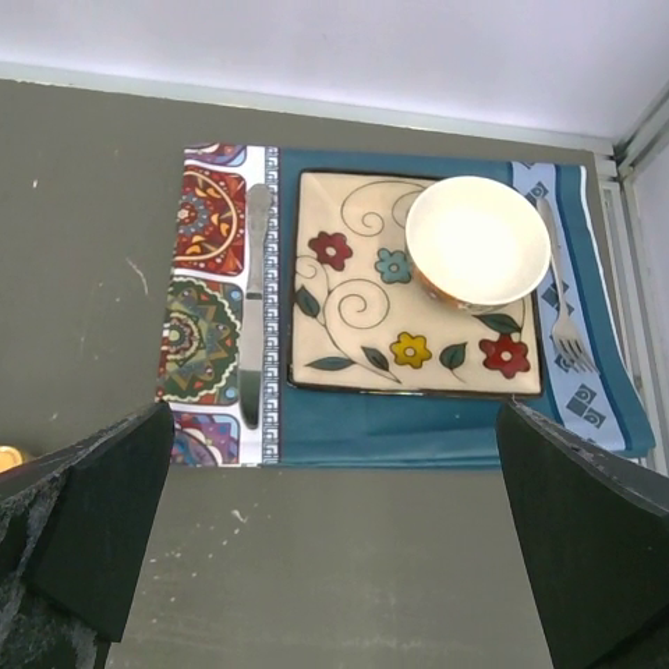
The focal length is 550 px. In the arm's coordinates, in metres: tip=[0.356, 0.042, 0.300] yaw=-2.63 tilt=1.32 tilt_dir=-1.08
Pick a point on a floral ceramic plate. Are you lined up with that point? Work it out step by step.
Floral ceramic plate: at (371, 333)
Going straight down, the gripper lands at: (297, 529)
Gap right in the image: about 0.054 m
Gap up in the image: about 0.153 m
Image right, in the arm's axes = (cos(yaw), sin(yaw)) = (cos(-2.63), sin(-2.63)) = (-0.872, -0.490)
Image up, in the arm's axes = (-sin(yaw), cos(yaw)) = (0.490, -0.872)
Move = gap right * image right + gap up * image up = 0.054 * (-0.872, -0.490) + 0.153 * (0.490, -0.872) = (0.028, -0.160) m
Target = tip + move = (0.356, 0.042) + (0.028, -0.160) = (0.384, -0.118) m
Distance to move = sqrt(0.028^2 + (-0.160)^2) = 0.162 m
Lined up (within 0.02 m)? 0.162 >= 0.02, so no
